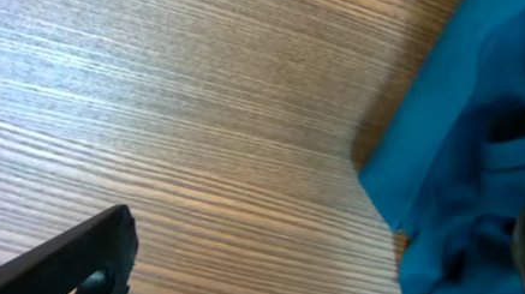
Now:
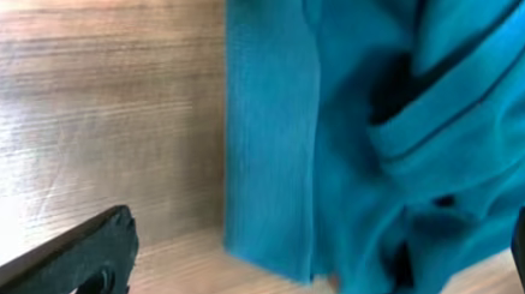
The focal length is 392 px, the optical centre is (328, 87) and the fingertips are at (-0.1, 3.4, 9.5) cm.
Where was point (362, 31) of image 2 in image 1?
[506, 80]
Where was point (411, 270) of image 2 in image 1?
[462, 270]
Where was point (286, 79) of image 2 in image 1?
[447, 88]
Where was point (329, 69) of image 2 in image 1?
[476, 94]
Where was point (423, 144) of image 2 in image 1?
[515, 170]
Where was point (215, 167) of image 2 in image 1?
[379, 124]
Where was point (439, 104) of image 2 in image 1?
out of view
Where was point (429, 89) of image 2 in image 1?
out of view
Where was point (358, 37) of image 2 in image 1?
[502, 83]
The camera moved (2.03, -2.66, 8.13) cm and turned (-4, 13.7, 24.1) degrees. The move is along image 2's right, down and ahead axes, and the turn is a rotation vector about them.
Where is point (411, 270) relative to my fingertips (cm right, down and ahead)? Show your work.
In image 1: (462, 270)
Lens distortion: small
Corrected for the turn = (462, 270) rotated by (4, -13.7, -24.1) degrees = (415, 182)
Shift in y = 182 − 270 = -88 px
Pixels from centre = 182 − 87 = 95 px
Depth = (focal length × move down − pixels from centre × move ahead) ÷ shift = (392 × (-2.66) − 95 × 8.13) ÷ (-88) = (-1042.72 − 772.35) ÷ (-88) = -1815.07 ÷ (-88) = 20.6 cm
Right of the camera = (x − centre x) × depth ÷ focal length = (411 − 328) × 20.6 ÷ 392 = 4.4 cm
Down from the camera = (y − centre y) × depth ÷ focal length = (270 − 87) × 20.6 ÷ 392 = 9.6 cm
Offset = (right, down, depth) − fingertips = (4.4, 9.6, 20.6) − (-0.1, 3.4, 9.5) = (4.5, 6.2, 11.1) cm
Between the fingers? no
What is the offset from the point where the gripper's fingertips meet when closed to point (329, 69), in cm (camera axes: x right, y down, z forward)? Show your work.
In image 1: (476, 94)
Lens distortion: small
Corrected for the turn = (476, 94) rotated by (4, -13.7, -24.1) degrees = (364, 28)
Shift in y = 28 − 69 = -41 px
Pixels from centre = 28 − 87 = -59 px
Depth = (focal length × move down − pixels from centre × move ahead) ÷ shift = (392 × (-2.66) − (-59) × 8.13) ÷ (-41) = (-1042.72 − (-479.67)) ÷ (-41) = -563.05 ÷ (-41) = 13.7 cm
Right of the camera = (x − centre x) × depth ÷ focal length = (329 − 328) × 13.7 ÷ 392 = 0.0 cm
Down from the camera = (y − centre y) × depth ÷ focal length = (69 − 87) × 13.7 ÷ 392 = -0.6 cm
Offset = (right, down, depth) − fingertips = (0.0, -0.6, 13.7) − (-0.1, 3.4, 9.5) = (0.1, -4.0, 4.2) cm
Between the fingers? no
